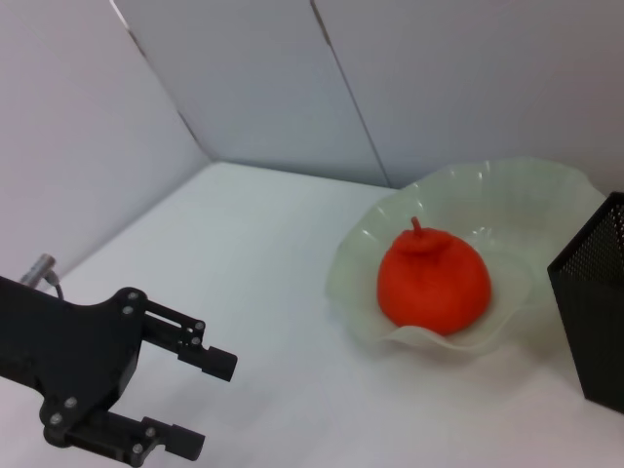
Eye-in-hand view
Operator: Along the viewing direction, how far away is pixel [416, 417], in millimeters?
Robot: 406 millimeters
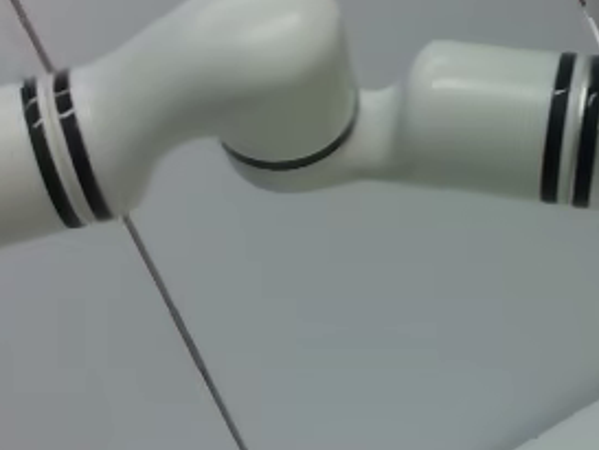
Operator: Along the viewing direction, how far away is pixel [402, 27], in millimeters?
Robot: 986 millimeters
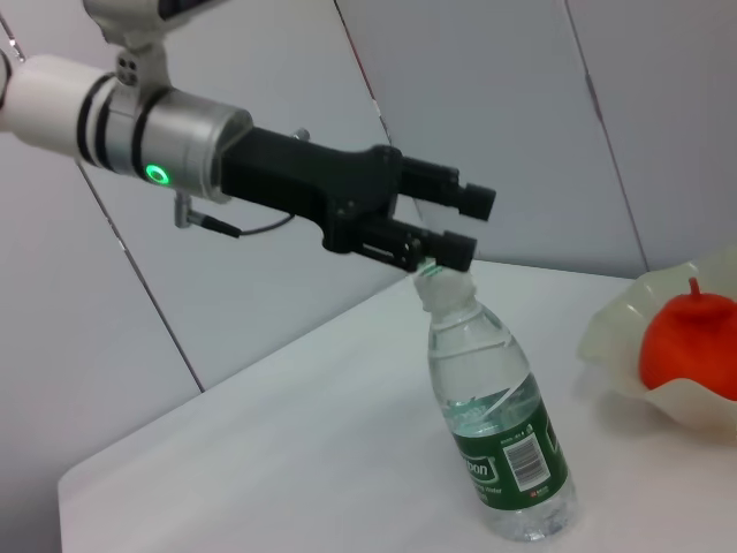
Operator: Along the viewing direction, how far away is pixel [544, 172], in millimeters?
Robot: 778 millimeters
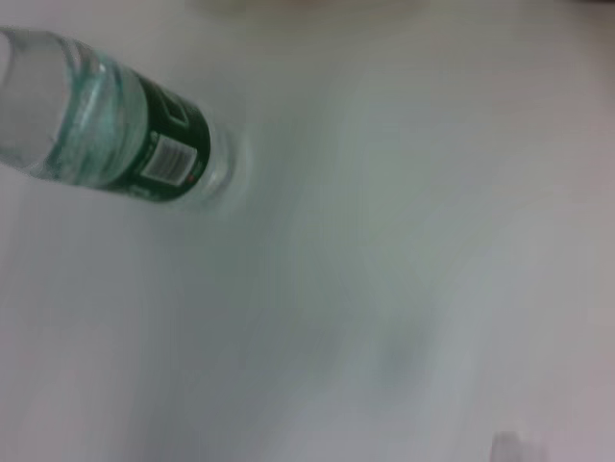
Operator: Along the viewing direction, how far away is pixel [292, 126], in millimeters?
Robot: 322 millimeters
